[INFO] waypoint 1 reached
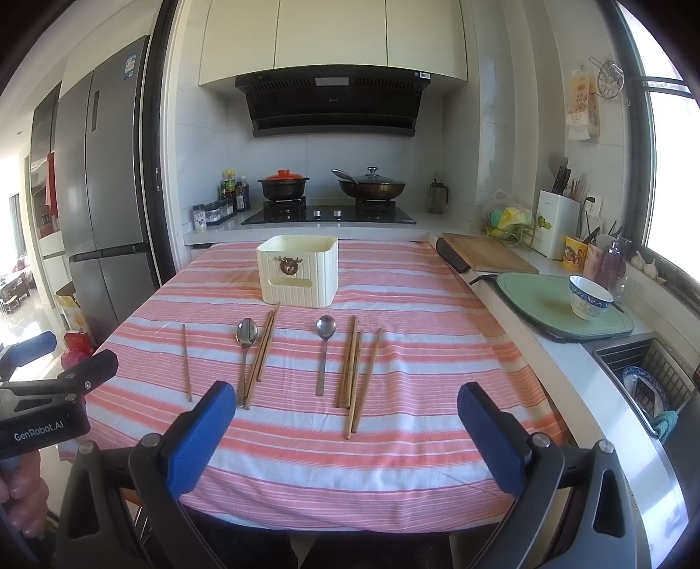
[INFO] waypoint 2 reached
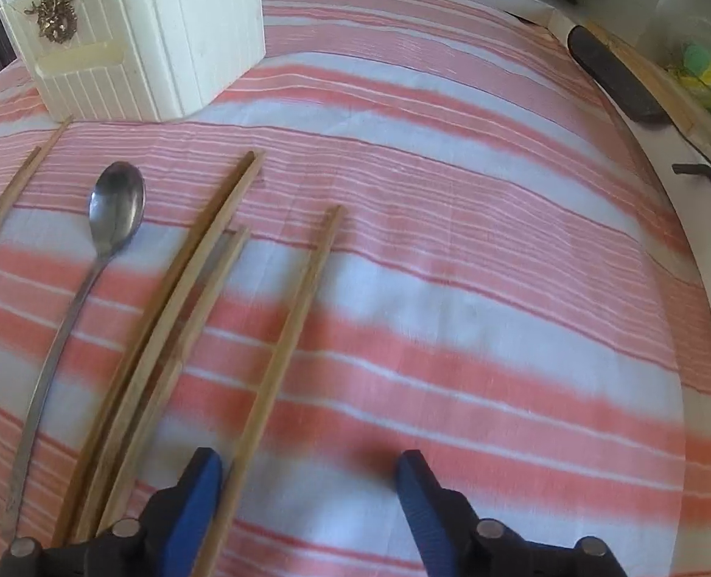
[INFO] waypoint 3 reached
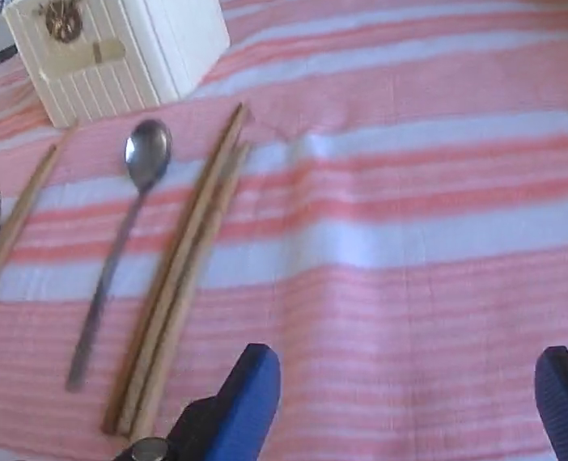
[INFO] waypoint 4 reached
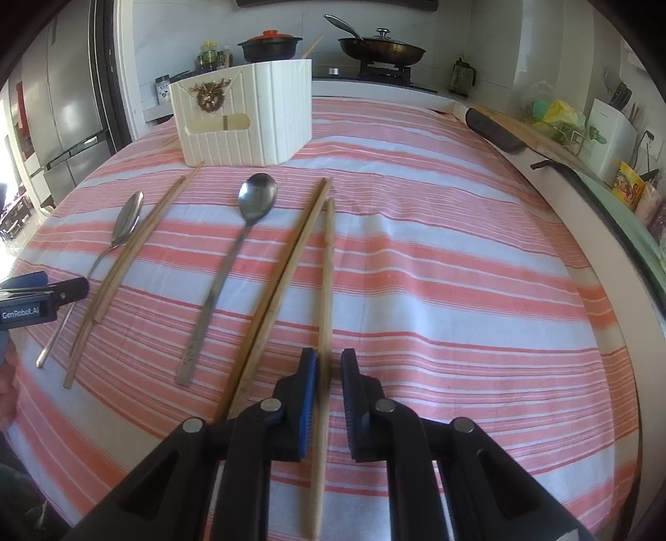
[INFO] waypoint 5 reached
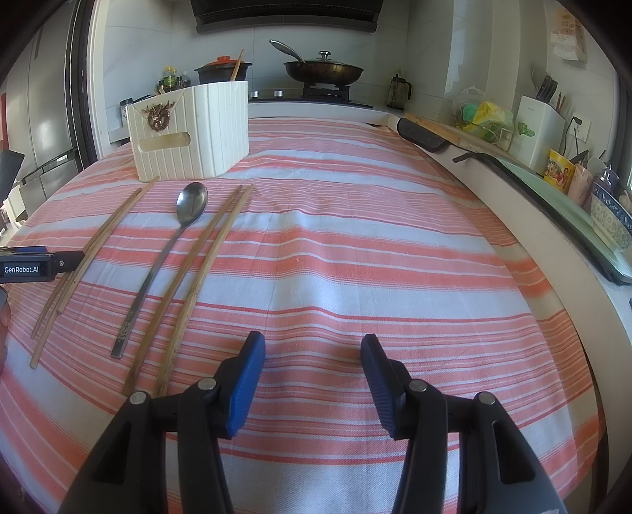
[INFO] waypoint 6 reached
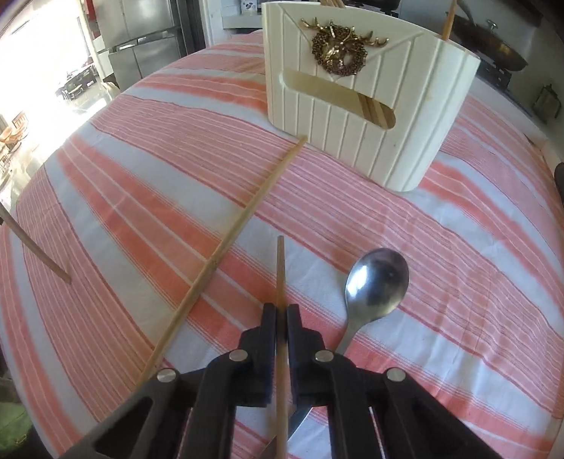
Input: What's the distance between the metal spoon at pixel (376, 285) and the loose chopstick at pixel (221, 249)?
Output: 9.6cm.
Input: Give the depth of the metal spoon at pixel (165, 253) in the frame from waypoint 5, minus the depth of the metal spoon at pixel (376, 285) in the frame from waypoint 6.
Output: 5.6cm.
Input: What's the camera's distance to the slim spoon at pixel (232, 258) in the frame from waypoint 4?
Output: 17.1cm.
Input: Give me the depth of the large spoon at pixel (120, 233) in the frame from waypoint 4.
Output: 18.4cm.
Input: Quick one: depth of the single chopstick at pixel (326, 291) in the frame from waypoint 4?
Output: 15.3cm.
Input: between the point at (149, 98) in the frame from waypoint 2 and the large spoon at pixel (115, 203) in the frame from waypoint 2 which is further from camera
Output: The point at (149, 98) in the frame from waypoint 2.
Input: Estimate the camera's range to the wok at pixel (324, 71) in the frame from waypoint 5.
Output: 65.9cm.
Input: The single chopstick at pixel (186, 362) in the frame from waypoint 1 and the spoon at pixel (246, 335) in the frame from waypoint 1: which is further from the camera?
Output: The spoon.
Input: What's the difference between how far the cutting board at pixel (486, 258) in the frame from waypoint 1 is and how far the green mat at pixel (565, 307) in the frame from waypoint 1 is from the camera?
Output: 21.8cm.
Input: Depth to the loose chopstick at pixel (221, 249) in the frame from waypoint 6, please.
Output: 14.4cm.
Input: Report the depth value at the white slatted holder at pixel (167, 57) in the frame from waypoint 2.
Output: 16.5cm.
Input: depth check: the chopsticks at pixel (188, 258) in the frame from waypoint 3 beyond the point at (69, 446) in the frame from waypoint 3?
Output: Yes.
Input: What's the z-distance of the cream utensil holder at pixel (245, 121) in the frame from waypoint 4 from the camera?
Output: 22.2cm.
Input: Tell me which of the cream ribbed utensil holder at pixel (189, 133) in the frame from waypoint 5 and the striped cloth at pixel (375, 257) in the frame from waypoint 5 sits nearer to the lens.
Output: The striped cloth.
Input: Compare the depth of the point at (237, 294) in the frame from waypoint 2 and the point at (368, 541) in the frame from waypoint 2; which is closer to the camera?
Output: The point at (368, 541) in the frame from waypoint 2.
